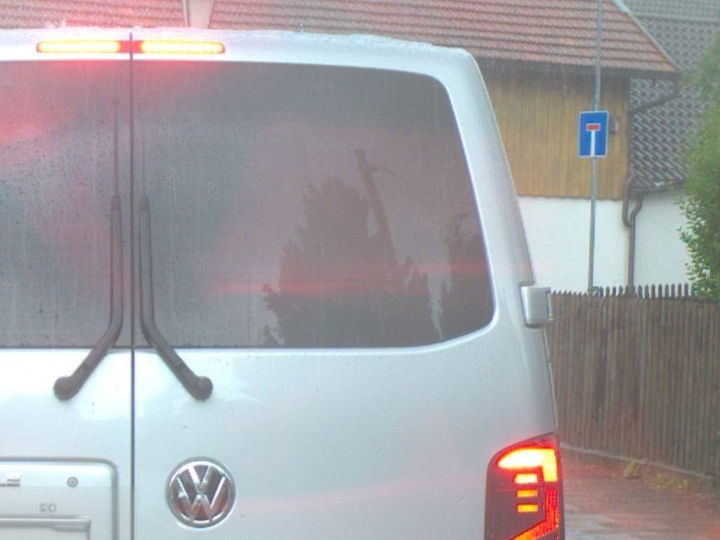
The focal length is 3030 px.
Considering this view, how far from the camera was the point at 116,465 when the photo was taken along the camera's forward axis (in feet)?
19.6

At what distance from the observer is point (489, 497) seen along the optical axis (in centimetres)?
603

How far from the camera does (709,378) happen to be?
1802 centimetres

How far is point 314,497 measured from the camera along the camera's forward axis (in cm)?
597

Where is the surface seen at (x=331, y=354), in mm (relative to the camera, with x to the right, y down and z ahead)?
(-55, 166, 5999)

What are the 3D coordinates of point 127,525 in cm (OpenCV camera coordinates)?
(-45, 49, 585)

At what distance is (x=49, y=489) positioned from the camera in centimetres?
598

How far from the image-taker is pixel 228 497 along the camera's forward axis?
5.93 metres

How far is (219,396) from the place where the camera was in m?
5.93

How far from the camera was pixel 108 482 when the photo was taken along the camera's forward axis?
19.5 feet

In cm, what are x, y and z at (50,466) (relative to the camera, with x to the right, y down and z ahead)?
(-61, 38, 596)

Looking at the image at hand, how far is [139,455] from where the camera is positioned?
5.96m
